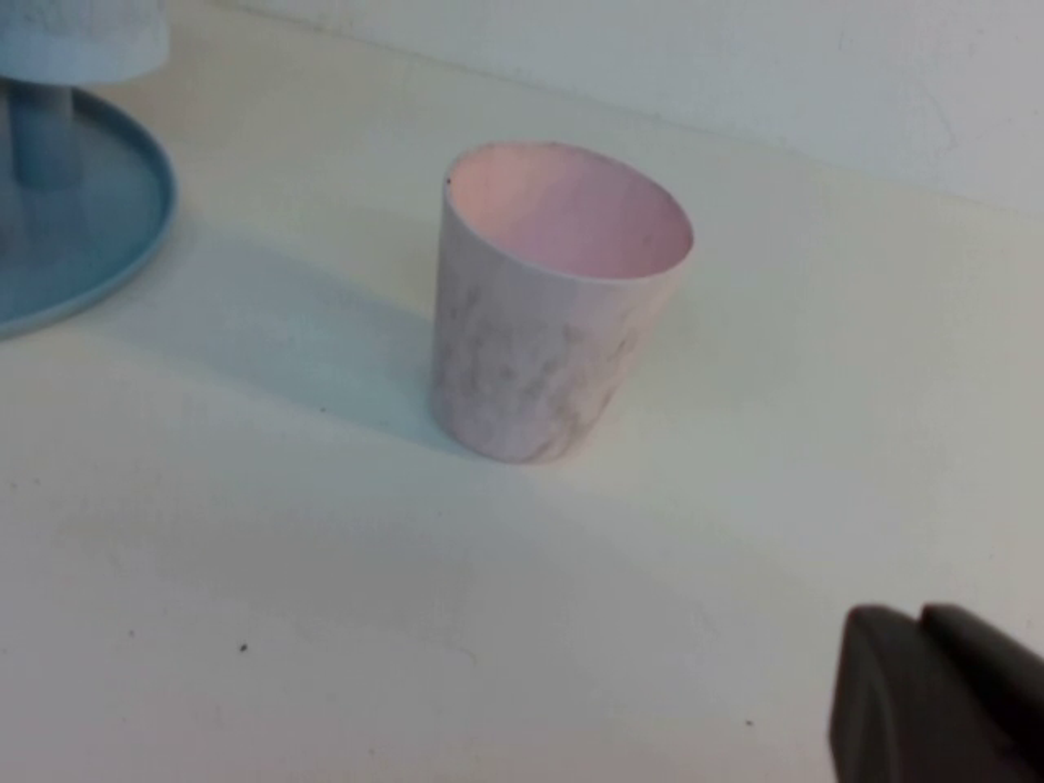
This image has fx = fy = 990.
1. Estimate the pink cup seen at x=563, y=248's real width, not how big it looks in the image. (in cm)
About 6.9 cm across.
